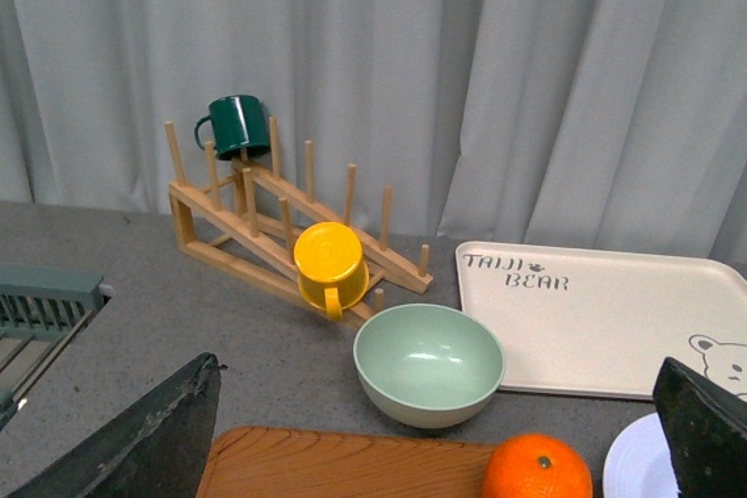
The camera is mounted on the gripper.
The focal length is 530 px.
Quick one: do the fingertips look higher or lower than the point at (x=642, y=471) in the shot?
In the shot, the fingertips appear higher than the point at (x=642, y=471).
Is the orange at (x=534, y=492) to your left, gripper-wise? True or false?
false
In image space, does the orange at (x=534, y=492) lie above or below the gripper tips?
In the picture, the orange at (x=534, y=492) is below the gripper tips.
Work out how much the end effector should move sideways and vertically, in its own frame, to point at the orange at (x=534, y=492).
It's 8.9 cm right and 22.5 cm down in the gripper's frame.
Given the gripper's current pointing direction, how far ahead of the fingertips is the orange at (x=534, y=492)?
The orange at (x=534, y=492) is 14.6 cm ahead.
